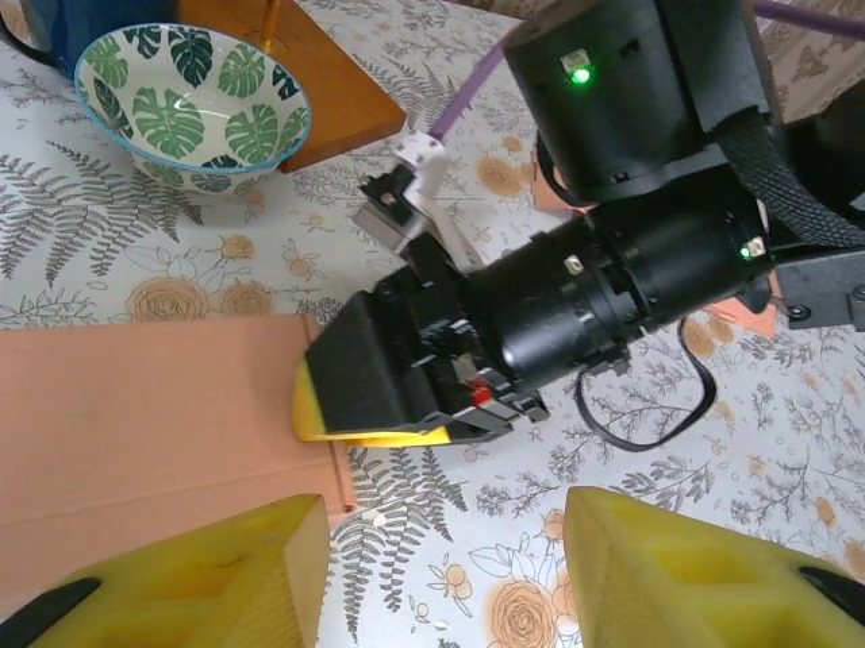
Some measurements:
Question: If a grasp were aimed at the exact centre of this view, on which side of the gripper would the cardboard @ column 145, row 432 be, left or right?
Answer: Left

Question: After mirroring the image top-to-bottom, is the leaf-patterned bowl @ column 206, row 114 on the right or left side?
Answer: Left

Question: Would shifting the gripper to the right, as the camera sees it, shrink its sideways misalignment with the blue mug?
Answer: No

